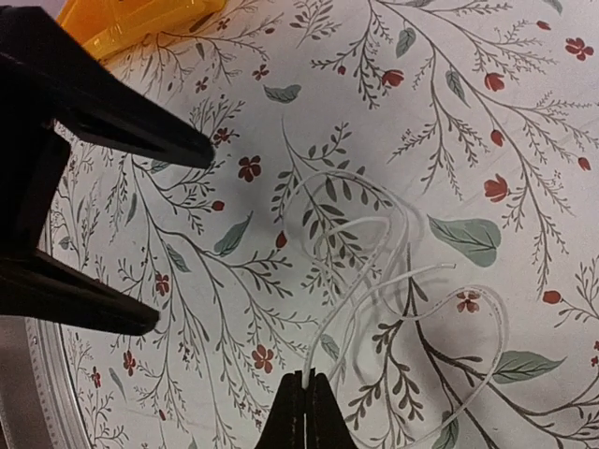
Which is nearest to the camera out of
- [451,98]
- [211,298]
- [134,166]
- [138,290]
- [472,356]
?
[472,356]

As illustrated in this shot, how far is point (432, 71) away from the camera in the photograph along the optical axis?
141mm

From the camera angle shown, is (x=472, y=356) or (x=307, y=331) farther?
(x=307, y=331)

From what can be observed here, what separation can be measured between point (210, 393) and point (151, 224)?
12.1cm

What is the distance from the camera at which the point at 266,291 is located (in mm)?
159

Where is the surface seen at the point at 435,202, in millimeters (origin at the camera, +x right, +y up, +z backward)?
(59, 9, -131)

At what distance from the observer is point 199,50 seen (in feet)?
0.75

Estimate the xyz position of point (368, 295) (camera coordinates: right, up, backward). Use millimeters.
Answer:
(30, -32, -136)

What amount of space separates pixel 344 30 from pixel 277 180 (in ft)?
0.34

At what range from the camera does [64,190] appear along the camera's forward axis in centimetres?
30.3

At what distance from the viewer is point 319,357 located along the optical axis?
14.0 centimetres

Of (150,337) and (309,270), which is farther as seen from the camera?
(150,337)

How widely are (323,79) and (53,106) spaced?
138 mm

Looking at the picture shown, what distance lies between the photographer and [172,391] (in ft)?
0.57

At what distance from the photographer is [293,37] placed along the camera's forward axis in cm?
18.7

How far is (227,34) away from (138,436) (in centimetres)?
32.2

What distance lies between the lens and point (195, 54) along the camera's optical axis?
9.13 inches
